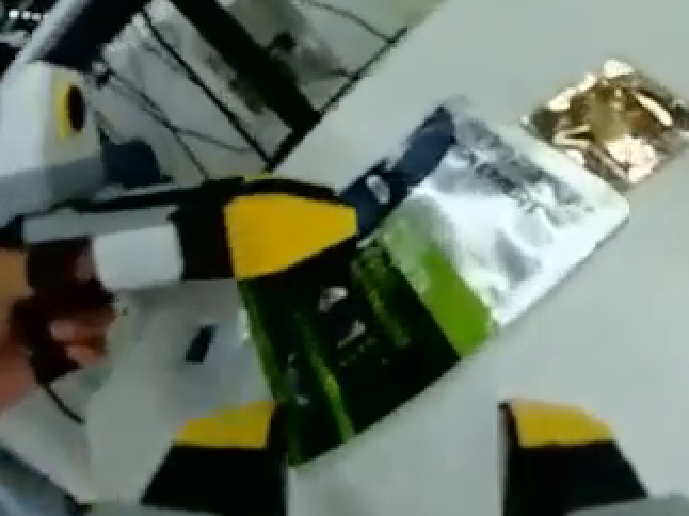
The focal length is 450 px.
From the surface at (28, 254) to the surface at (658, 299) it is 226mm.
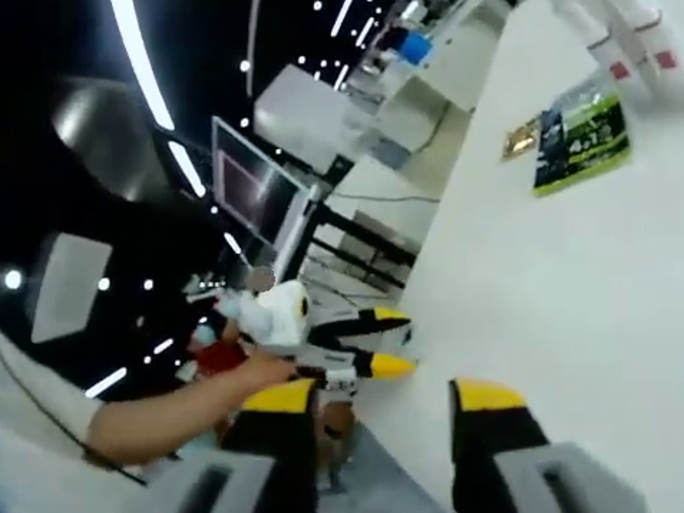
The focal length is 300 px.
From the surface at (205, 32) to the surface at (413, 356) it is 3534mm.
